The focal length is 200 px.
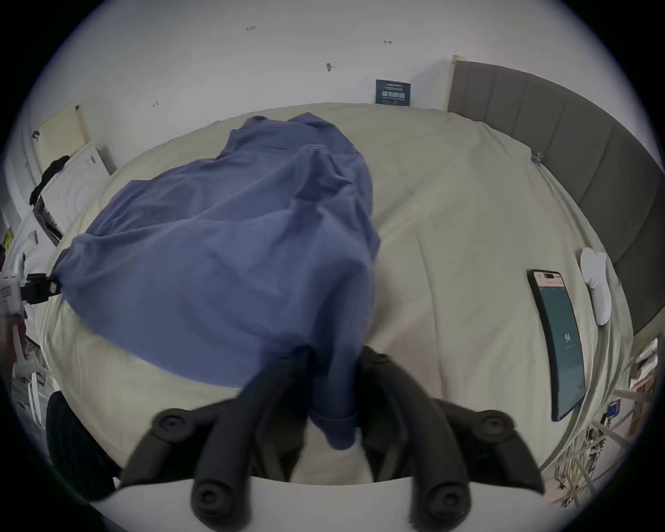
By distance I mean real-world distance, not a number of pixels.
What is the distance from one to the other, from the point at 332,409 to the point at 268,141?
1.106 feet

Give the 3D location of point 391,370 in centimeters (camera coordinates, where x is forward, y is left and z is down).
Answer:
(7.5, -2.6, 4.5)

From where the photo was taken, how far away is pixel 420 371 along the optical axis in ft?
0.348

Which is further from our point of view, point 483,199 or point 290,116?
point 290,116

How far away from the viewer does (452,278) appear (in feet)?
0.469

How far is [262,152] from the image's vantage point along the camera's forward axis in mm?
256

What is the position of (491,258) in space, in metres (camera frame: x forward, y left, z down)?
(0.153, -0.157, -0.008)

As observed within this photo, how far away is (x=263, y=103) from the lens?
710 millimetres

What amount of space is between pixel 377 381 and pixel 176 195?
0.331 meters

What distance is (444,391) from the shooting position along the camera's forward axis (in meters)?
0.096

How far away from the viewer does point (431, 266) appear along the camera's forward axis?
0.494ft

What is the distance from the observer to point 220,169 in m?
0.250

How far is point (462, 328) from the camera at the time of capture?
0.393 feet

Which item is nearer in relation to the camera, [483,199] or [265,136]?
[483,199]

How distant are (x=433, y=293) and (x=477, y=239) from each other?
0.091 metres

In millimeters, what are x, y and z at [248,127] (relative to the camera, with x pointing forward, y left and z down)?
(262, 143, -238)

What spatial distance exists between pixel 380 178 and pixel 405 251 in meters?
0.114

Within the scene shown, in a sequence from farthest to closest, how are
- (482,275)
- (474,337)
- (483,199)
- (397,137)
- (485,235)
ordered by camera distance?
(397,137) > (483,199) > (485,235) > (482,275) > (474,337)

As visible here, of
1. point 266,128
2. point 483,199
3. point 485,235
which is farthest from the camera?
point 266,128

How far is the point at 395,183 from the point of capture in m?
0.215

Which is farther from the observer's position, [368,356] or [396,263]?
[396,263]

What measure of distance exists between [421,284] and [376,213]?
83 mm

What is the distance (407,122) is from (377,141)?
20.1 cm
